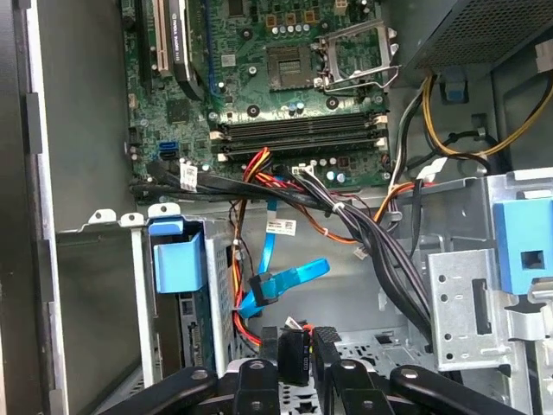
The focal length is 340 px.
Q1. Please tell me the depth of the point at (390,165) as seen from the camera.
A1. Maybe 31.9 centimeters.

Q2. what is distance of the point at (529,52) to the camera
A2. I'd estimate 27.3 centimeters.

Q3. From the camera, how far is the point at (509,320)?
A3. It's about 17.3 centimeters away.

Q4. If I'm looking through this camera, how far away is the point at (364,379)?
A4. About 10.3 centimeters from the camera.

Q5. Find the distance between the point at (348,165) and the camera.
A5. Roughly 31.4 centimeters from the viewpoint.

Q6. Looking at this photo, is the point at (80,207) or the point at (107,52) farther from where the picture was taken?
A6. I think the point at (107,52).

